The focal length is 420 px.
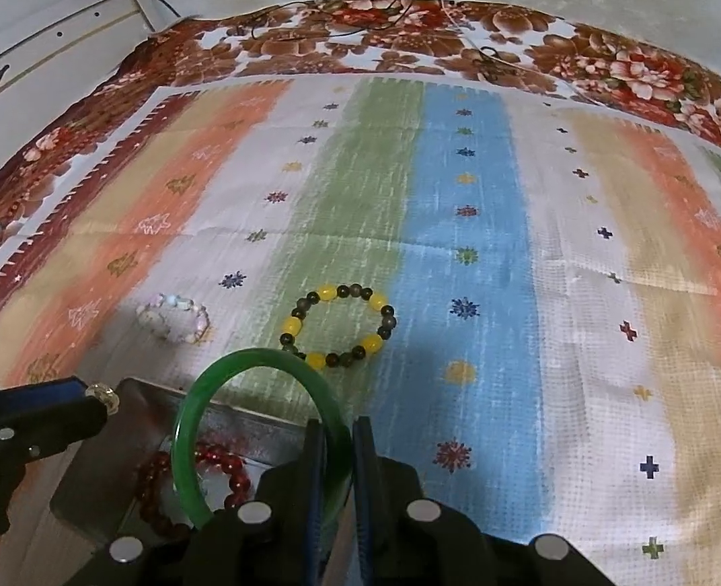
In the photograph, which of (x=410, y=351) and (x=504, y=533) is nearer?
(x=504, y=533)

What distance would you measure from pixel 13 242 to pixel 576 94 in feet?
3.095

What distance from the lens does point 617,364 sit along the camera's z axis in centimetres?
26.5

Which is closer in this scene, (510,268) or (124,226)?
(510,268)

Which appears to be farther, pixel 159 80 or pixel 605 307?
pixel 159 80

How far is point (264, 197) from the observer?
16.48 inches

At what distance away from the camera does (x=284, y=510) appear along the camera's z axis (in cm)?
7.6

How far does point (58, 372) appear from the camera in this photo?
0.270 m

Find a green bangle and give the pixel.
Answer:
(233, 372)

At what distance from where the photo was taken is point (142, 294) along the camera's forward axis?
1.094 ft

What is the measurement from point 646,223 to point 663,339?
0.161 metres

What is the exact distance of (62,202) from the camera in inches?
18.54

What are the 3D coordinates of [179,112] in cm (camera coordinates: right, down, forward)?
(-30.6, -32.0, 62.0)

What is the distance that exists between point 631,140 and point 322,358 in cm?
57.8

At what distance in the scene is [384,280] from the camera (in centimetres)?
33.1

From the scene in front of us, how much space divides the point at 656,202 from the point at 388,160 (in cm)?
33.3

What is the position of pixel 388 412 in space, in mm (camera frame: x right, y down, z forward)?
(18, 75, 255)

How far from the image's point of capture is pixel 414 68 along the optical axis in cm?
66.5
